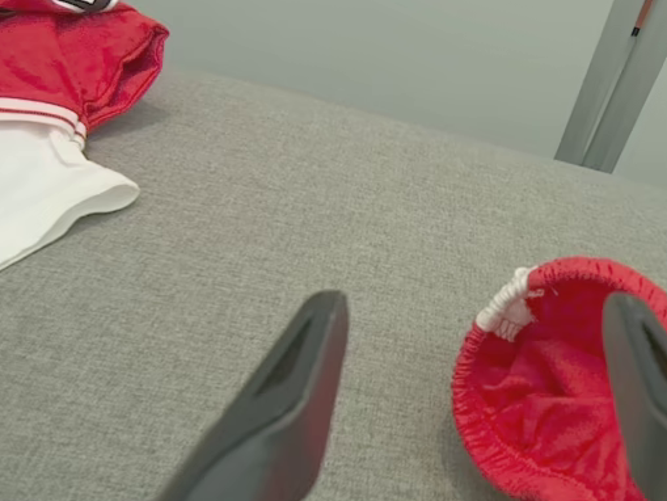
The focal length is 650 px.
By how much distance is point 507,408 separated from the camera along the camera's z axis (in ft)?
0.650

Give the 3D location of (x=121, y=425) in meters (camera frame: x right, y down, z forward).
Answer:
(-0.063, 0.053, 0.207)

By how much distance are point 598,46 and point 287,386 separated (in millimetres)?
680

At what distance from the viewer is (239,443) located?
0.249 ft

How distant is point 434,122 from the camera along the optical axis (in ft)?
2.387

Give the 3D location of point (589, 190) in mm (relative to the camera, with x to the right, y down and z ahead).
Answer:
(164, -40, 389)

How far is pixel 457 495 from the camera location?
0.647 feet

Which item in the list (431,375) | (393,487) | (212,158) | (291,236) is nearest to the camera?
(393,487)

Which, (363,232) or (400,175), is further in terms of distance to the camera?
(400,175)

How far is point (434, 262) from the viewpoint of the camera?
0.291 meters

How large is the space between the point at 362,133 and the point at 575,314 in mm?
241

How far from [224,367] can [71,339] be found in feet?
0.168

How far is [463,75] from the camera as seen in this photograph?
69.3cm

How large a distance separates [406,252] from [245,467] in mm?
227

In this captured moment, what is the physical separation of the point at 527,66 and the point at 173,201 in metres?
0.500

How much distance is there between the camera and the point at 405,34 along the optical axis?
67.9 centimetres

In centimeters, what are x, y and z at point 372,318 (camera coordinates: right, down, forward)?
(1.6, 2.6, 25.6)

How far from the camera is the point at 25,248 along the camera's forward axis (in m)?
0.262

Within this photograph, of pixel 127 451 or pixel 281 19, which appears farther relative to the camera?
pixel 281 19

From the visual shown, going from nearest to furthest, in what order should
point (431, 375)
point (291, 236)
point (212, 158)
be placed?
point (431, 375) < point (291, 236) < point (212, 158)

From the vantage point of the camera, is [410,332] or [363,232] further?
[363,232]

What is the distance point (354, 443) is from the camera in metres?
0.209

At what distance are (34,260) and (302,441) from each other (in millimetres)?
211
